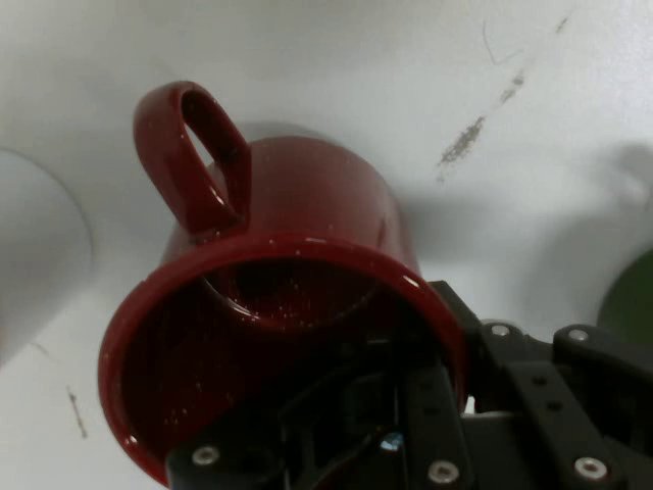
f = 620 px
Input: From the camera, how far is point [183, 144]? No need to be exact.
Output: ~0.13 meters
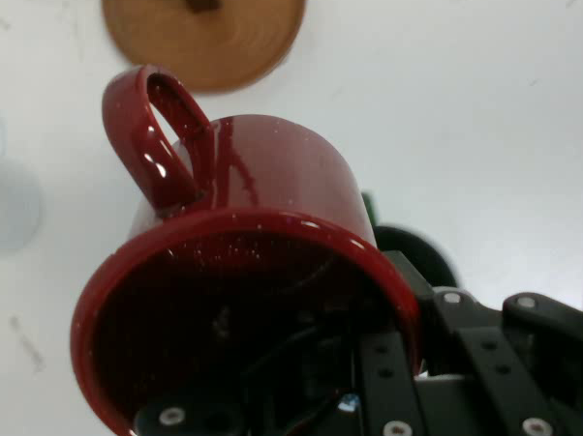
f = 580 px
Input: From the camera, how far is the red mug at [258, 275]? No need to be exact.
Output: ~0.22 meters
